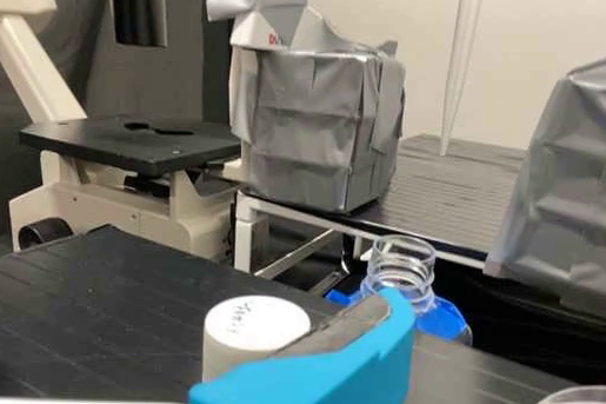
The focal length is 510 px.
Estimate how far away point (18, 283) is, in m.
0.252
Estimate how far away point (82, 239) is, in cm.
30.6
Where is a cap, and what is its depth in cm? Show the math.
Location: (255, 326)
Edge pixels: (203, 345), (300, 307)
Size in pixels = sqrt((300 - 203)^2 + (345 - 307)^2) = 104 px
True size: about 3.8 cm
Depth = focal length * true size / size in pixels = 510 * 3.8 / 104 = 18.6 cm
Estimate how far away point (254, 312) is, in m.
0.189
